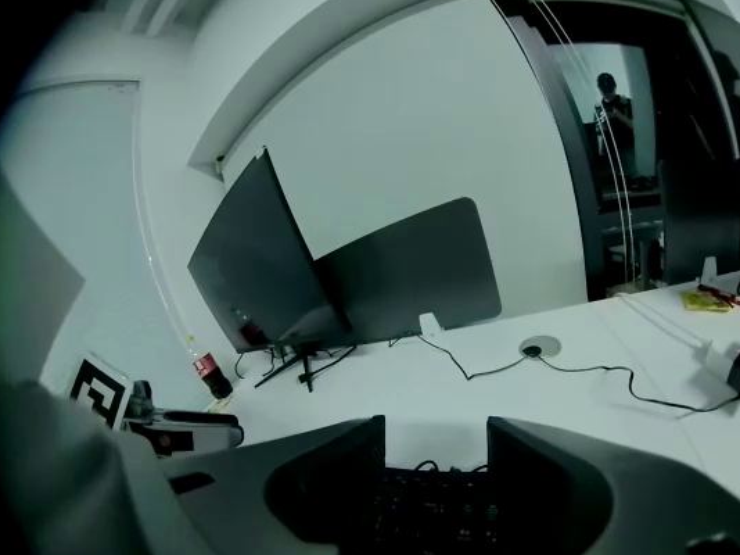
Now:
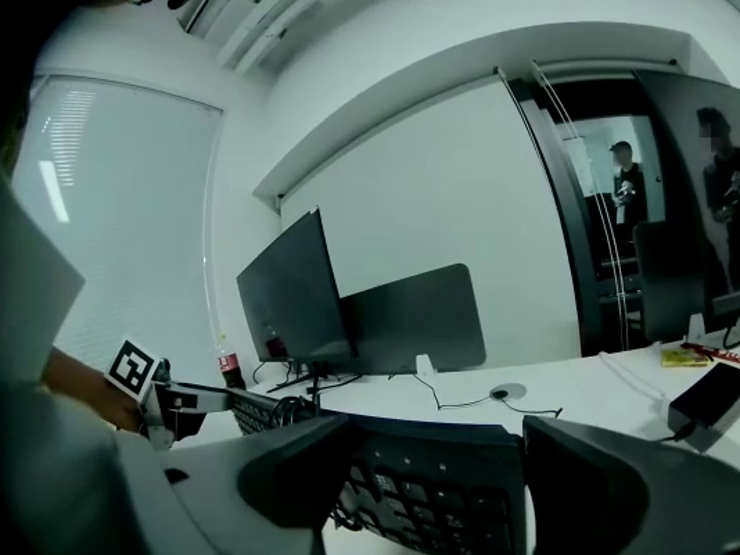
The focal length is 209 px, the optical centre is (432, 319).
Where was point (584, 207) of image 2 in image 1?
[584, 136]
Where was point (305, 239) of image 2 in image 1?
[257, 194]
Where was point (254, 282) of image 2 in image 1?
[208, 263]
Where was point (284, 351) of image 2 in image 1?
[262, 336]
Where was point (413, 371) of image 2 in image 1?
[417, 332]
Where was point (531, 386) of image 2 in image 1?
[563, 338]
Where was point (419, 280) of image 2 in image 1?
[413, 224]
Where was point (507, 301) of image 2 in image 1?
[510, 241]
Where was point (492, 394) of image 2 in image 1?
[524, 352]
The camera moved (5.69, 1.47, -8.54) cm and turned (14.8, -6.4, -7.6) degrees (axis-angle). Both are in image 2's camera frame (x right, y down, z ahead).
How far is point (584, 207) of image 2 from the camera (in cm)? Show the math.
In image 1: (584, 136)
Lens distortion: too large to triangulate
Estimated depth: about 57.5 cm
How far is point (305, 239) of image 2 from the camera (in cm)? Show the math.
In image 1: (257, 194)
Lens distortion: too large to triangulate
Estimated depth: about 44.5 cm
